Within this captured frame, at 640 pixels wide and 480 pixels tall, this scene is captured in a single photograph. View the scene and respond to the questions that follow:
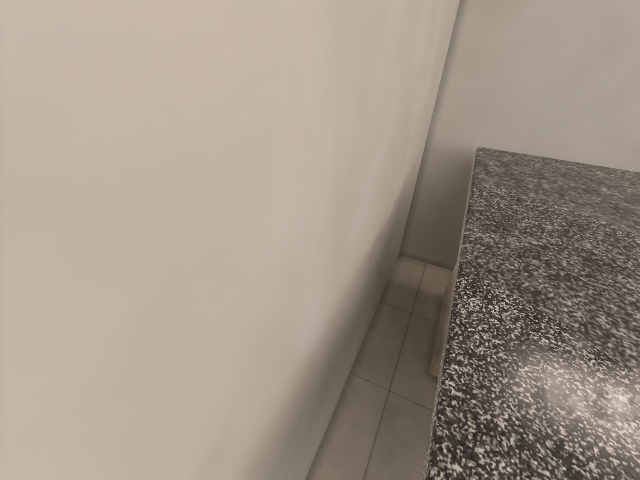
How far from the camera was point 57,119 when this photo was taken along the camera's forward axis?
0.429 feet

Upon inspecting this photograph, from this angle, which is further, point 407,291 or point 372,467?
point 407,291

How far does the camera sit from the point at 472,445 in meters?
0.408

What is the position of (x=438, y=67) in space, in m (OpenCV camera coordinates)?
(0.507, -0.738, 1.248)

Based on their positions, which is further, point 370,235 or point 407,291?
point 407,291

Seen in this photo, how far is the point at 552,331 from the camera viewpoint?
559 millimetres

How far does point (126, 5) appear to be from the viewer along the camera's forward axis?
142 mm

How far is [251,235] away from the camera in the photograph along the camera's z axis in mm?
300

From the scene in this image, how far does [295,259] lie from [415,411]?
4.053 feet

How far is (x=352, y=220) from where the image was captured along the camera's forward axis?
0.655 meters

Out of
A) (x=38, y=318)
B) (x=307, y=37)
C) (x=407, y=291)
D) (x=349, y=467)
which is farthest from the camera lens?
(x=407, y=291)

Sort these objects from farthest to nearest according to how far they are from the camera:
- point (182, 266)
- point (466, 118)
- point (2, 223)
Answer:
point (466, 118)
point (182, 266)
point (2, 223)

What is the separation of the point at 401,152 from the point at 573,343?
0.699m

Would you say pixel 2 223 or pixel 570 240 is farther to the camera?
pixel 570 240

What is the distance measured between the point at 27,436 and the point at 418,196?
6.203ft

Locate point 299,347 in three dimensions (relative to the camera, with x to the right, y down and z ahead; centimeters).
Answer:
(-3.9, 20.7, 56.1)

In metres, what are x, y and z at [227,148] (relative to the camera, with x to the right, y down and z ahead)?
(-0.074, -0.073, 0.233)

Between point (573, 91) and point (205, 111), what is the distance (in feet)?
5.517

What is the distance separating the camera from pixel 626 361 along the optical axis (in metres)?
0.513

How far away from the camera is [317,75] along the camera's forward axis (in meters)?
0.330

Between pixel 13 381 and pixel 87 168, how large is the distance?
111 millimetres

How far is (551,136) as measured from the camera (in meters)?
1.383

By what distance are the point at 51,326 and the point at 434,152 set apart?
1.779 meters
